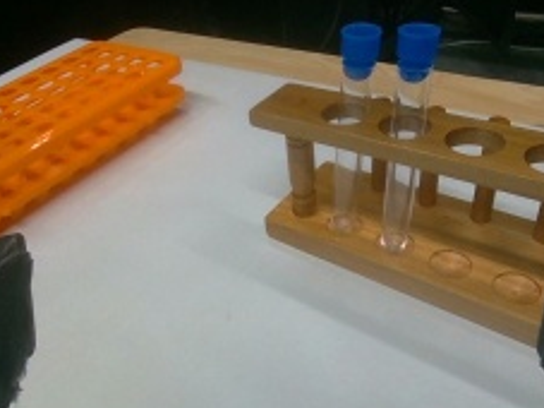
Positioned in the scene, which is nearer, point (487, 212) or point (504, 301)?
point (504, 301)

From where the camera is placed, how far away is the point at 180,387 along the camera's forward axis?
9.39 inches

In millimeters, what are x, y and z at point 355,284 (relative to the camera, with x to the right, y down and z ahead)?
(44, 43, 278)

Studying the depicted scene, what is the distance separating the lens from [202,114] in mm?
452

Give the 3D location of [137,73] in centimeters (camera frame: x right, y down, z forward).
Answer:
(-11.1, -10.7, 42.5)

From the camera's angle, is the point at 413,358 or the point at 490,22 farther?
the point at 490,22

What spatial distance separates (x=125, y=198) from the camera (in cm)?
36.6

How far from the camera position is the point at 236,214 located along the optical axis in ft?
1.105

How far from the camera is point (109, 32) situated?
4.960 feet

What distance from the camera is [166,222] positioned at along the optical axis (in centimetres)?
33.9

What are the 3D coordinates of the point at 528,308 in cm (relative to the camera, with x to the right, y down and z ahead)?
(11.2, 4.6, 23.6)

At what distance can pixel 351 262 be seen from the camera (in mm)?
281

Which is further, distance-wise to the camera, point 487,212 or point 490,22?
point 490,22

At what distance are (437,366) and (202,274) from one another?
0.436 ft

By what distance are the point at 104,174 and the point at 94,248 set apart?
87mm

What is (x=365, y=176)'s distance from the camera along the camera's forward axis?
1.069 feet

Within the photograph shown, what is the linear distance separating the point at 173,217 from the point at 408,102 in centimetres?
17.7

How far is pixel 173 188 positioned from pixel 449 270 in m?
0.195

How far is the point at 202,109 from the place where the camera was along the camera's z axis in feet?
1.510

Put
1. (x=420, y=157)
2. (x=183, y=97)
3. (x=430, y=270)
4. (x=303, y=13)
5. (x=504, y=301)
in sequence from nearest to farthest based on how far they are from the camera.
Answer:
(x=420, y=157) → (x=504, y=301) → (x=430, y=270) → (x=183, y=97) → (x=303, y=13)

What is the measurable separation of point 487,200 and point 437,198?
0.107 feet

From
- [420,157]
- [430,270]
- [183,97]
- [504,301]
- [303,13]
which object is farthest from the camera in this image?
[303,13]

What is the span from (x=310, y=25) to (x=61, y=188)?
1395 mm
